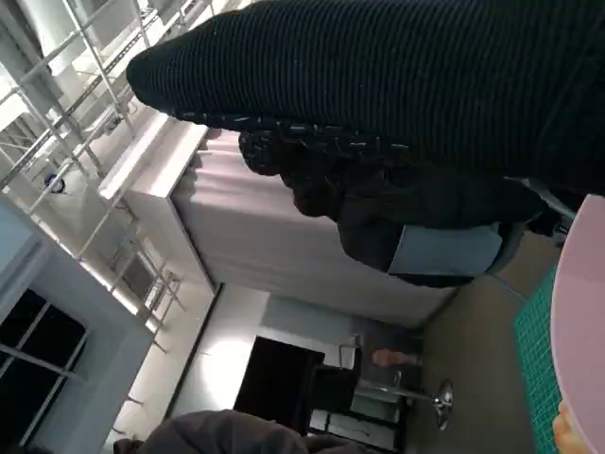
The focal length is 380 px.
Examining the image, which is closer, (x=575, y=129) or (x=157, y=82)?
(x=575, y=129)

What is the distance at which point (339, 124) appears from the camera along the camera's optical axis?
0.212 ft

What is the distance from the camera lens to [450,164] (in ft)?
0.201

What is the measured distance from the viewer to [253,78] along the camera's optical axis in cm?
6.8

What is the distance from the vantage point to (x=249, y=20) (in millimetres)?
67

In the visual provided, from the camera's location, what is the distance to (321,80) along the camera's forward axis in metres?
0.063

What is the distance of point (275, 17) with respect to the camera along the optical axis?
65 millimetres

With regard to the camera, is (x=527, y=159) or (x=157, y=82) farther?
(x=157, y=82)

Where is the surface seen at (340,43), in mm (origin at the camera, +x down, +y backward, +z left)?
(-29, -60, -6)

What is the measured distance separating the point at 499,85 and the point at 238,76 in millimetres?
43

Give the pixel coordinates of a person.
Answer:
(416, 218)

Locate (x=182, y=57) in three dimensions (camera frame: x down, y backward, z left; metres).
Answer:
(-0.033, -0.073, 0.023)

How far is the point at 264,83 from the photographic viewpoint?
0.067m

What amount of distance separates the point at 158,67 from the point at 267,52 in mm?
26

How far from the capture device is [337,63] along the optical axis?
61 mm

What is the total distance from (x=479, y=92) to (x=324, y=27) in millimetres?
26

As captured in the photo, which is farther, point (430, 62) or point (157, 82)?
point (157, 82)
